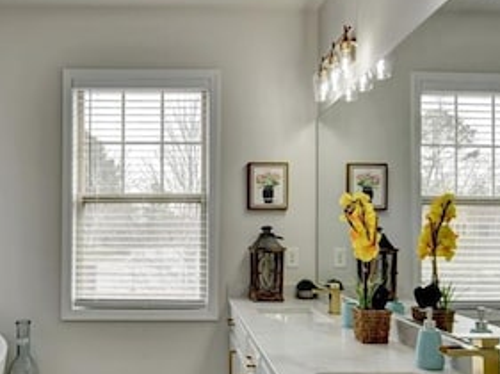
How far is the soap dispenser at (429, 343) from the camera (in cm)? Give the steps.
Edges: (430, 308), (429, 371)
True size ≈ 19.2 cm
Size in pixels = √((430 - 429)² + (371 - 308)²) = 63 px
Focal length ≈ 540 px
Depth = focal length × true size / size in pixels = 540 × 19.2 / 63 = 164.6 cm
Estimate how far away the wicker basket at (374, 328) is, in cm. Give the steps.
Edges: (353, 326), (390, 326)
True size ≈ 14.0 cm
Size in pixels = 390 - 353 = 37 px
Depth = focal length × true size / size in pixels = 540 × 14.0 / 37 = 204.3 cm
